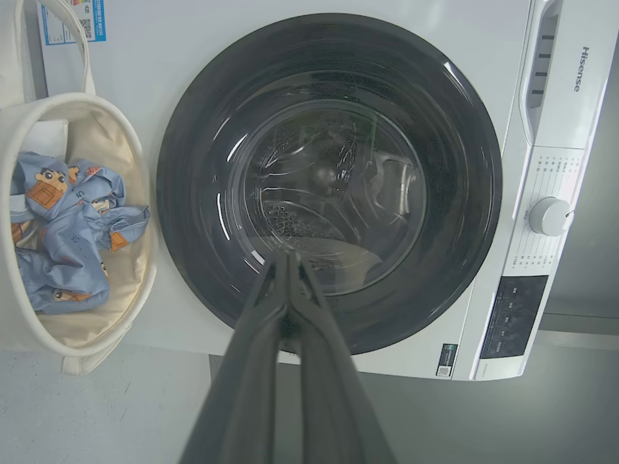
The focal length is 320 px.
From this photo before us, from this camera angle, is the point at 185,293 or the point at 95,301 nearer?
the point at 95,301

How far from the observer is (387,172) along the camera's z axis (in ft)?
1.57

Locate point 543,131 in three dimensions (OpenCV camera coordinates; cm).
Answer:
(30.7, -13.2, 41.3)

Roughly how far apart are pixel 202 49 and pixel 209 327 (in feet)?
1.50

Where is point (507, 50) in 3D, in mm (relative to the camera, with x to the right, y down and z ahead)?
(251, -229, 394)

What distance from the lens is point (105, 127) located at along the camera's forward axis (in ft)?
1.37

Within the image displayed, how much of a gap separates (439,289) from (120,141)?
1.676 feet

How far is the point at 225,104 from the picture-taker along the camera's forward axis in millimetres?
430

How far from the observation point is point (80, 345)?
0.36 meters

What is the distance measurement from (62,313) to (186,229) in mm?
193

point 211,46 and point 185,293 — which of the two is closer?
point 211,46

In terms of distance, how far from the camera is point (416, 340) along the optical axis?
53.7 centimetres

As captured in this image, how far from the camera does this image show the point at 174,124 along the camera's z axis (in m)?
0.43

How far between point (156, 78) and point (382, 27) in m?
0.32

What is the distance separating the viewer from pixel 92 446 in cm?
67.4

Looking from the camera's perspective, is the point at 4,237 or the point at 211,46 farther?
the point at 211,46

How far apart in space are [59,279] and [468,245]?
0.52m

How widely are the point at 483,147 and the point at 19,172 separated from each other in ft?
1.78

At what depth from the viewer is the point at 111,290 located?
0.47 m

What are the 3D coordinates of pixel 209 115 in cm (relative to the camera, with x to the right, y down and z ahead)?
(-14.0, -16.3, 43.2)

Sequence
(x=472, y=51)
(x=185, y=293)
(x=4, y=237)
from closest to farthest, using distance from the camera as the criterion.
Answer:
(x=4, y=237), (x=472, y=51), (x=185, y=293)

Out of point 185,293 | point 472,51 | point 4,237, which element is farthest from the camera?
point 185,293

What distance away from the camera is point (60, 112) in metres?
0.37
